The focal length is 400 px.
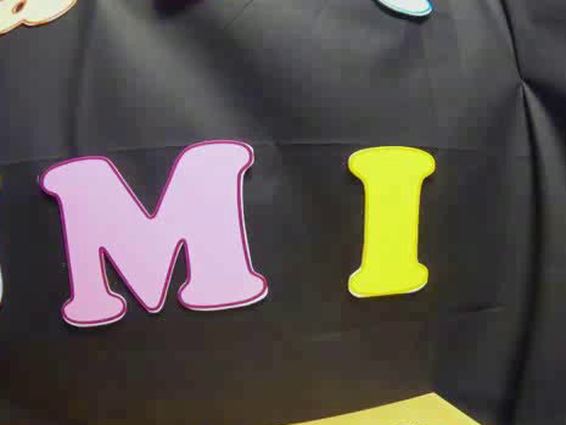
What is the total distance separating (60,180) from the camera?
0.590 m

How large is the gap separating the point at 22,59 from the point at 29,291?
51.1 cm

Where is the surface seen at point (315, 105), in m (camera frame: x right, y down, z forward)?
(0.059, -0.229, 0.704)

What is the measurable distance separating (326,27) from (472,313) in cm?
75.4

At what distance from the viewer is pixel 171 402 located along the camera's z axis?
2.071 feet

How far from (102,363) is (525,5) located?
1.448m

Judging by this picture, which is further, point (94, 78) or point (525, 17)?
point (525, 17)

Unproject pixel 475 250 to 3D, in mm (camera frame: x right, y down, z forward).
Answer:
(406, 81, 750)

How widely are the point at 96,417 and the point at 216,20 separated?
910mm

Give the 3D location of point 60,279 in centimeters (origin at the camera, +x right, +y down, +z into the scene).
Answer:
(-38.7, 11.7, 58.7)

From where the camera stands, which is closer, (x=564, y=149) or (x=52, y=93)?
(x=52, y=93)

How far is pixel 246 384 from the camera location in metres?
0.656

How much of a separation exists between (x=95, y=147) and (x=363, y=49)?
1.848 feet

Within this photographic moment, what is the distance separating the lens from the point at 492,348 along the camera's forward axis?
734 millimetres

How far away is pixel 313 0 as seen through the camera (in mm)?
742

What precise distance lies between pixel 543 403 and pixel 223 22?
3.798 ft

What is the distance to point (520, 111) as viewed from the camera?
83.4 cm

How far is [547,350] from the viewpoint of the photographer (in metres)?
0.674

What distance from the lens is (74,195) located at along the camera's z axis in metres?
0.595

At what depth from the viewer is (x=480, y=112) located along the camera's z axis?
79.7 cm
